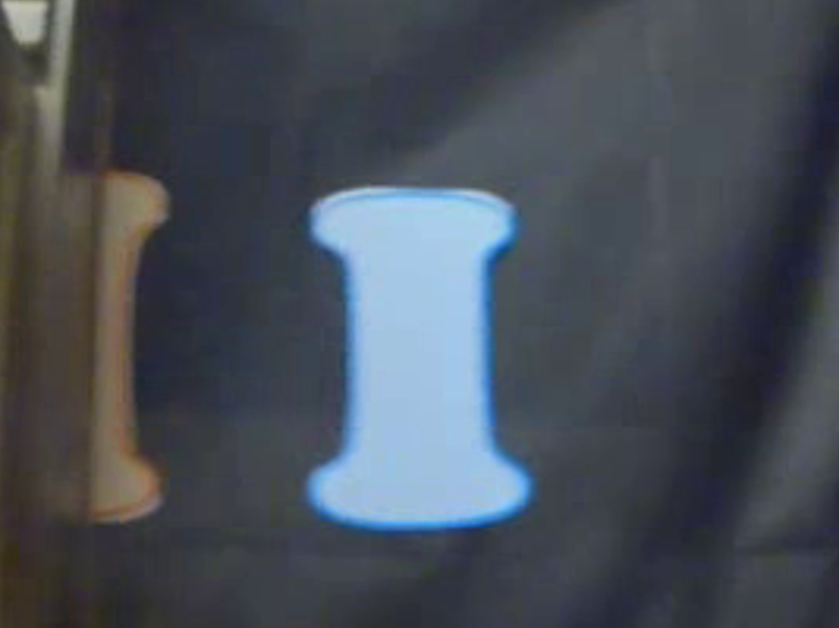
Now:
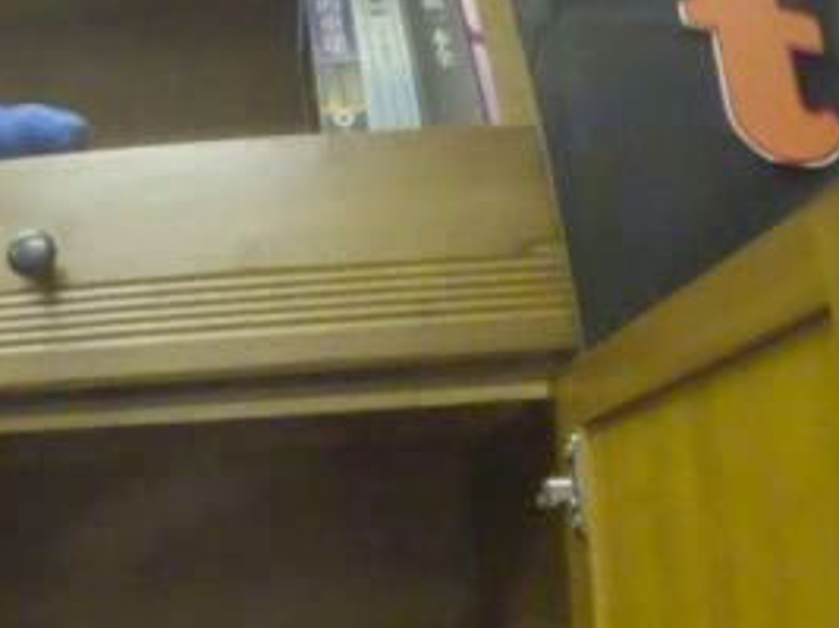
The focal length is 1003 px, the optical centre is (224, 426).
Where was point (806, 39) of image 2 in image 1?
out of view
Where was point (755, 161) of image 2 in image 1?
out of view
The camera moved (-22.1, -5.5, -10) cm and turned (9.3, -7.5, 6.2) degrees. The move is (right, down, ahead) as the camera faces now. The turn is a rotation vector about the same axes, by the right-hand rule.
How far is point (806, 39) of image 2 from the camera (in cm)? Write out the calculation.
Match in image 1: out of view, so can't triangulate
Estimated depth ~ 94.2 cm
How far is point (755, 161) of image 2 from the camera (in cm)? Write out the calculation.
Match in image 1: out of view, so can't triangulate
Estimated depth ~ 91.2 cm
